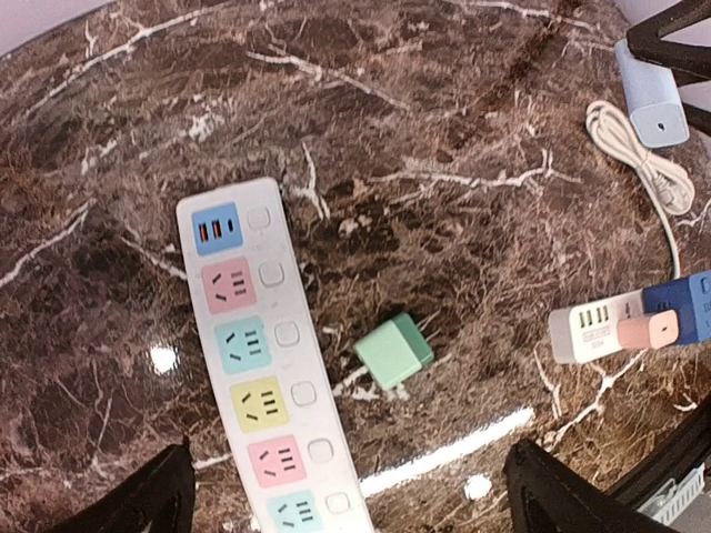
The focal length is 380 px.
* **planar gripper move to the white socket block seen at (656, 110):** 5.2 inches right / 4.0 inches up
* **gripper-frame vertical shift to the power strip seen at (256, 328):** 2.0 inches down
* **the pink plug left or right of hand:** right
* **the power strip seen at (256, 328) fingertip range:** 6.7 inches
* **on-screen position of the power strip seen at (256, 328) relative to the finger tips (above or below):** above
